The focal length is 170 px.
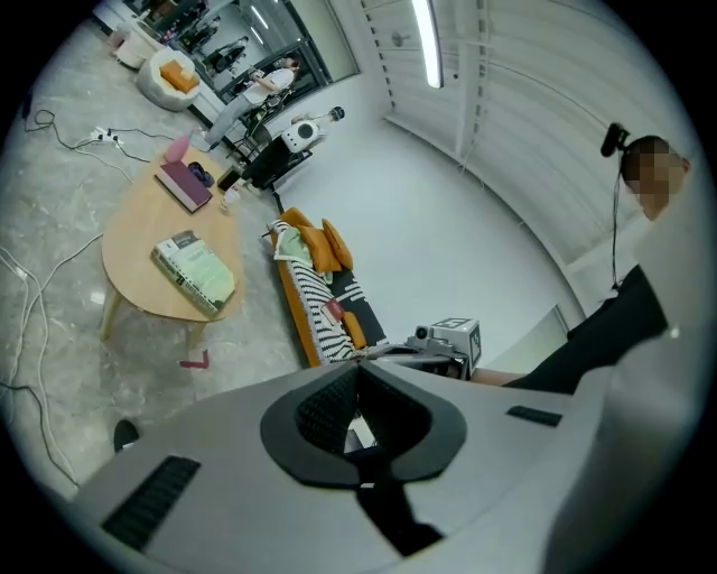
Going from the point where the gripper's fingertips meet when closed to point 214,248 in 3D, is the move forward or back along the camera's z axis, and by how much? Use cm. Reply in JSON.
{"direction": "forward", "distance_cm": 41.2}

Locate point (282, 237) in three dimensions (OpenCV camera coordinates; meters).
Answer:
(-0.675, -0.416, 1.487)

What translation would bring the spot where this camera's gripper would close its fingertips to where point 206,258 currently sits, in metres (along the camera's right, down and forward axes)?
(-0.478, -0.127, 0.323)

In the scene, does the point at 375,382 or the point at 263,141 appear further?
the point at 263,141

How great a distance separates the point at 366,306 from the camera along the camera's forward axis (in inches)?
68.00

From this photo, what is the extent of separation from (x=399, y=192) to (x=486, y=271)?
1459mm

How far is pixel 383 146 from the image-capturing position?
95.68 inches

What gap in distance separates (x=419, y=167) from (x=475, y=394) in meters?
2.791

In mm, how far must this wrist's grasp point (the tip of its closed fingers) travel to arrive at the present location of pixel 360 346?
1462

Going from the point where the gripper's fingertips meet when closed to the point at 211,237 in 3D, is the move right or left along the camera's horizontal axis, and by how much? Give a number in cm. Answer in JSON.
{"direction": "left", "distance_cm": 56.1}

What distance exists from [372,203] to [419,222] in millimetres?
695

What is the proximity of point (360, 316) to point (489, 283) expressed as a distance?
4.486 ft

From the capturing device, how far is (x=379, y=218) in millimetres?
2060

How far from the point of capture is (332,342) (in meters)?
1.164

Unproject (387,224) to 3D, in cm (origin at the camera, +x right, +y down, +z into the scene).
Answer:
(39.0, -69.8, 199.9)

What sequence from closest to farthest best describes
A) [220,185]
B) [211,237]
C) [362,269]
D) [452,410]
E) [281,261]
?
[452,410] < [211,237] < [220,185] < [281,261] < [362,269]

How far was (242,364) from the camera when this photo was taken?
80.4cm

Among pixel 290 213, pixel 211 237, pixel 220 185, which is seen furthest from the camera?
pixel 290 213

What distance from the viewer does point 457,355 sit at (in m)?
0.183

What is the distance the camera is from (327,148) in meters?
2.866

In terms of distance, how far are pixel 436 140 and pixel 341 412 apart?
3.089m

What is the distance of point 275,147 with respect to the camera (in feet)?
5.768

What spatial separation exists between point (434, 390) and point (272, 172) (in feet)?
9.542

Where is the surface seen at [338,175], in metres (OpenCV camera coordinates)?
(-0.268, -1.750, 2.520)

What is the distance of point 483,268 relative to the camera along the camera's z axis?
151.1 cm

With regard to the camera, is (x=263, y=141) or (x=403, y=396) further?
(x=263, y=141)
